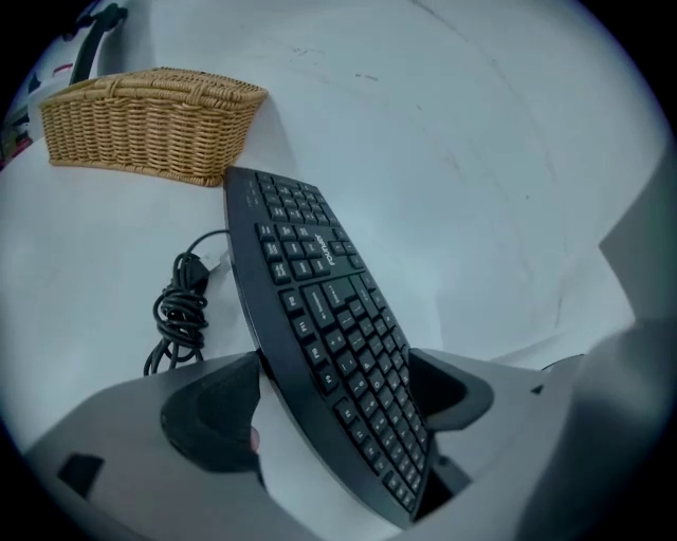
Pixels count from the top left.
Prompt: Tell me the depth offset from point (328, 340) to point (290, 183).
Response: 3.3 centimeters

Prompt: How far away does the keyboard @ (328, 317) sit from the point where this was shot?
Response: 11.1 centimeters

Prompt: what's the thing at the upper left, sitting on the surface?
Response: a tan wicker basket

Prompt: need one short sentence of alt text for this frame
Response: A gripper holds a black keyboard over a white surface, near a wicker basket and a bundled cable.

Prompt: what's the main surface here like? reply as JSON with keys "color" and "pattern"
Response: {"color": "white", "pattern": "plain"}

